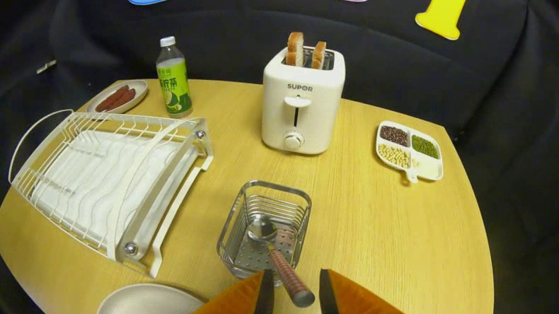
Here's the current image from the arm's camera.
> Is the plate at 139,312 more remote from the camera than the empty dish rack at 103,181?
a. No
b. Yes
a
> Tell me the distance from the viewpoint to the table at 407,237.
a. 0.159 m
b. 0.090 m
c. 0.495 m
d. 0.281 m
d
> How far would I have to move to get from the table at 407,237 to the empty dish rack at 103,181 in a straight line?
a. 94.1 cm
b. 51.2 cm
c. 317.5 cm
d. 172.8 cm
b
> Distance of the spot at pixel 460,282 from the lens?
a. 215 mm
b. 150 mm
a
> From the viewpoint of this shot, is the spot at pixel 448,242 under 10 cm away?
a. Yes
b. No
b
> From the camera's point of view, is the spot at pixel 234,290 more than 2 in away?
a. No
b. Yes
b
